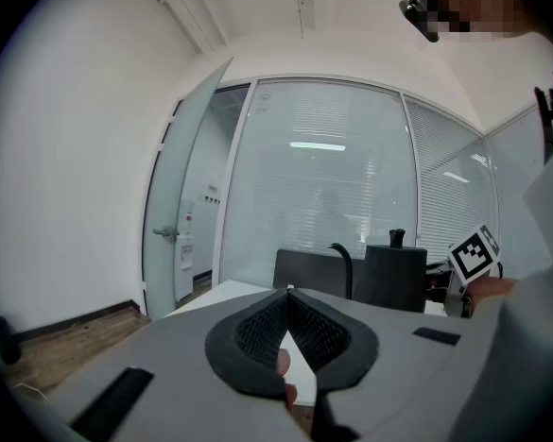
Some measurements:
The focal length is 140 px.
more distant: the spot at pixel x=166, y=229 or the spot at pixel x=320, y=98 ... the spot at pixel x=320, y=98
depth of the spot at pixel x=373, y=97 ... 755mm
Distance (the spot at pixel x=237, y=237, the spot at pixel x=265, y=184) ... 381mm
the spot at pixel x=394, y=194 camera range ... 712mm
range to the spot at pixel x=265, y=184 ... 883mm
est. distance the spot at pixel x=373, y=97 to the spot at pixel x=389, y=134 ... 371mm
